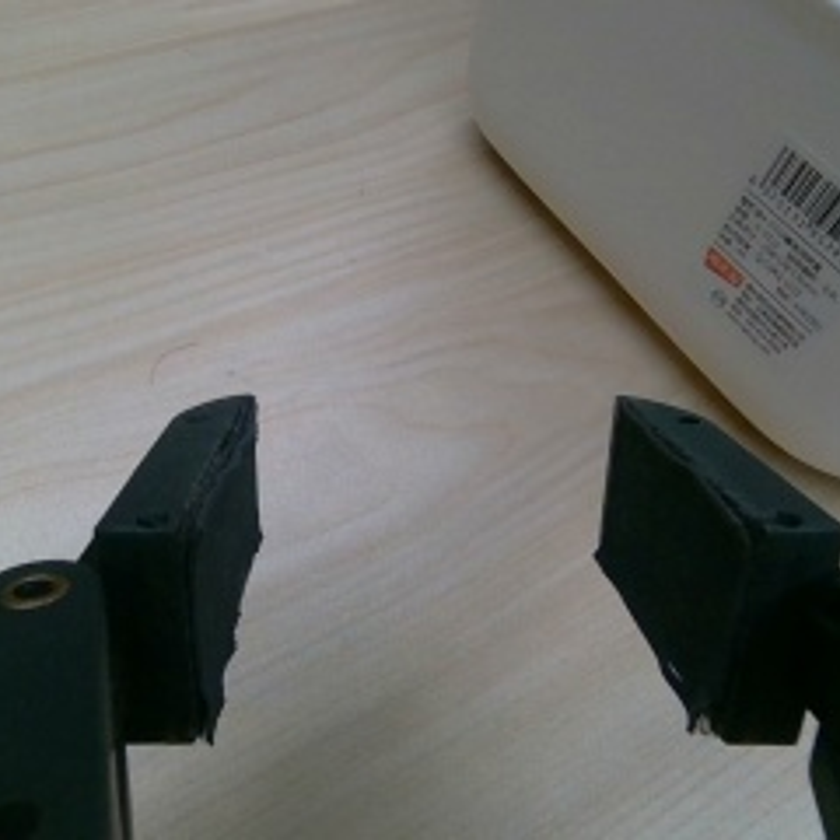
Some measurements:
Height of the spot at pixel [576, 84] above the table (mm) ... 45
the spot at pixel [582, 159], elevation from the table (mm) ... 31
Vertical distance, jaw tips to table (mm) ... 44
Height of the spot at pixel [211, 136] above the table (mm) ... 0
